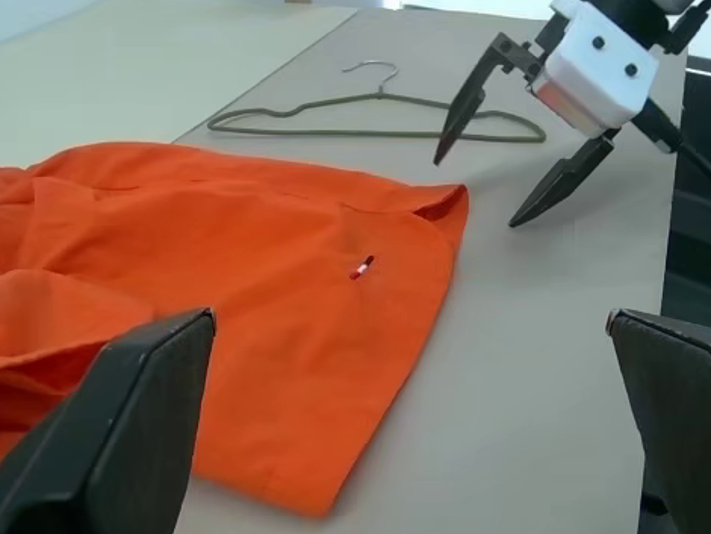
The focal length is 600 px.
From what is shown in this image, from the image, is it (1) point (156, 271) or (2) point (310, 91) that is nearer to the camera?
(1) point (156, 271)

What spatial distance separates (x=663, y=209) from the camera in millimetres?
389

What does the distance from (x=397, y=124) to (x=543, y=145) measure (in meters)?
0.129

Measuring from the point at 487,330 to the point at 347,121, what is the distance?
0.290m

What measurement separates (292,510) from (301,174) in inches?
10.66

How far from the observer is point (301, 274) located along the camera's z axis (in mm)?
353

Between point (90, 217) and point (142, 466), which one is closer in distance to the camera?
point (142, 466)

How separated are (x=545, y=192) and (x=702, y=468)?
1.021 ft

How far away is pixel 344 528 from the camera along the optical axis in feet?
0.757

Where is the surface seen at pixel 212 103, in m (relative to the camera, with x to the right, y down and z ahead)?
(-0.139, -0.160, 0.592)

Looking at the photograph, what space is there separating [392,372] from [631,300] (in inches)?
5.56

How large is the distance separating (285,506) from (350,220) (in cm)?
20.9

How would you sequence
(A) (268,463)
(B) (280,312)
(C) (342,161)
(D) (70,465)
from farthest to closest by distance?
(C) (342,161) > (B) (280,312) > (A) (268,463) > (D) (70,465)

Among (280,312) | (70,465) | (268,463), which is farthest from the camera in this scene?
(280,312)

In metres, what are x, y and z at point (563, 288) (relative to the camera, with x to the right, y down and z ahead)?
(0.117, 0.012, 0.337)

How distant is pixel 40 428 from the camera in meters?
0.065

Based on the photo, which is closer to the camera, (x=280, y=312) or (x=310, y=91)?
(x=280, y=312)

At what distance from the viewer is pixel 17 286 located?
0.332 metres

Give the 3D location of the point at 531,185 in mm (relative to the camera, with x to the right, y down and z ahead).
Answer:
(126, -59, 432)

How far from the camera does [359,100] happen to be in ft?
1.898

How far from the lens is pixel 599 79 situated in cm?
29.2

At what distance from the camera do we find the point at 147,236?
0.399 m

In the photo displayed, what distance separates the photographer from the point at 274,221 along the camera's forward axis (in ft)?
1.314
